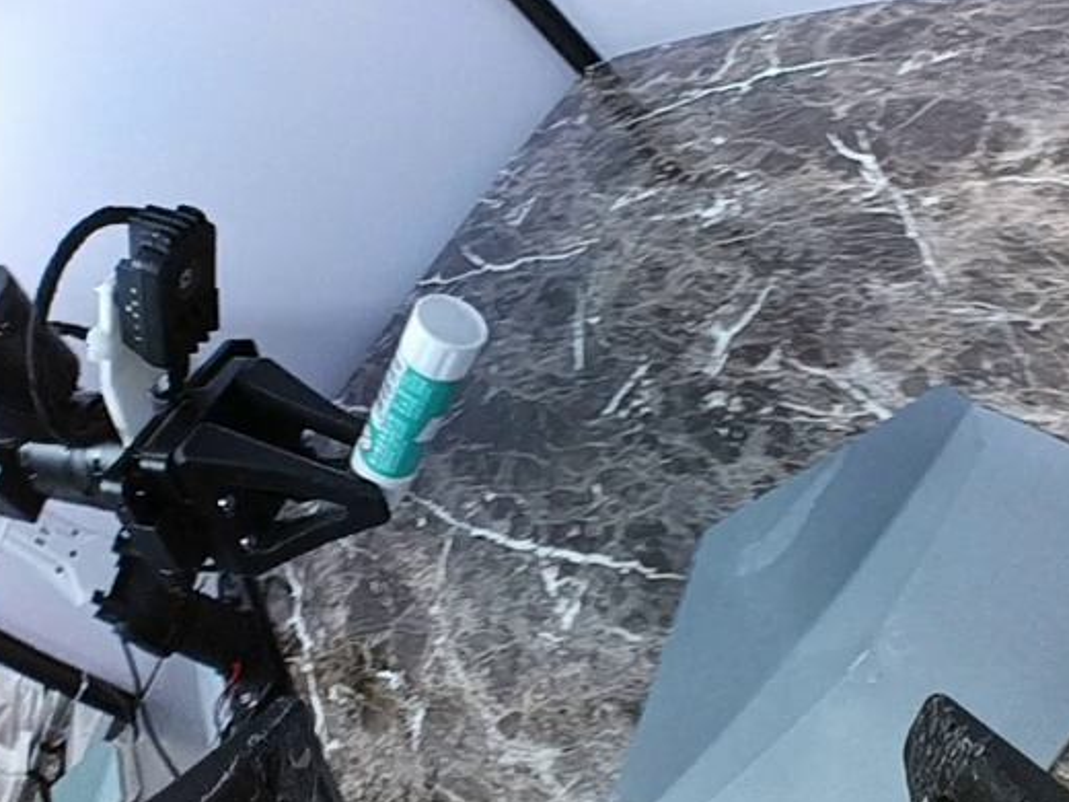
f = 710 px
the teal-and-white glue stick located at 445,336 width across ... 2.1 cm
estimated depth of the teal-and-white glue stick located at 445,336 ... 20.3 cm
